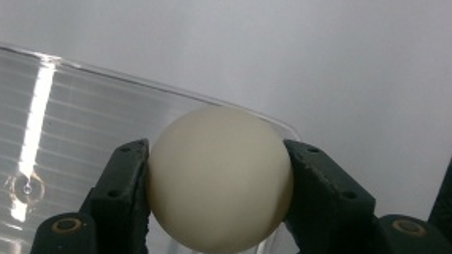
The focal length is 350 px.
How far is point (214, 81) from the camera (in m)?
0.214
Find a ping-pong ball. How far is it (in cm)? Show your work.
Position in the image: (219, 162)
Edges: (148, 180), (292, 180)
Size in pixels = 292 - 148 = 144 px
True size: about 3.4 cm
Distance = focal length * true size / size in pixels = 350 * 3.4 / 144 = 8.3 cm
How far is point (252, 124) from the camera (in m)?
0.083
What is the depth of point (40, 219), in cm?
22.5
